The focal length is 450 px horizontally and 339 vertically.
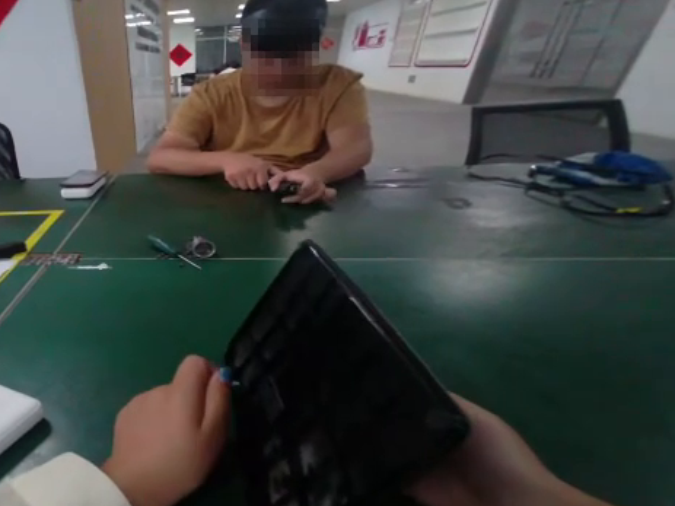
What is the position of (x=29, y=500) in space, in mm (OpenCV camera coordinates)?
(-153, 176, 188)

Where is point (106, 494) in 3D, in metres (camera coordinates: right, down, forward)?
(-0.115, 0.174, 0.207)

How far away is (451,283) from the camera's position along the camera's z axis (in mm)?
682

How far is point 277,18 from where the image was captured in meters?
1.13

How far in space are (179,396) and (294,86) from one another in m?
1.19

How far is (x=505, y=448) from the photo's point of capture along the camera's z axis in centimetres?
29.1

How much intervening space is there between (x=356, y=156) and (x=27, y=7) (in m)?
2.46

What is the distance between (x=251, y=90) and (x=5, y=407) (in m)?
1.31

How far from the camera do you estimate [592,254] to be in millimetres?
851

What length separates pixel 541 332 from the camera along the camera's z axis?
0.60 meters

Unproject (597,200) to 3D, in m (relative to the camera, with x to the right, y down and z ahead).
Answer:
(0.432, -0.120, 1.134)

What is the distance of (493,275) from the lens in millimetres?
733

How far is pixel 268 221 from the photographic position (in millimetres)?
884

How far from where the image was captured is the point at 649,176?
126.7 cm

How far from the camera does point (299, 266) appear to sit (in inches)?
14.61
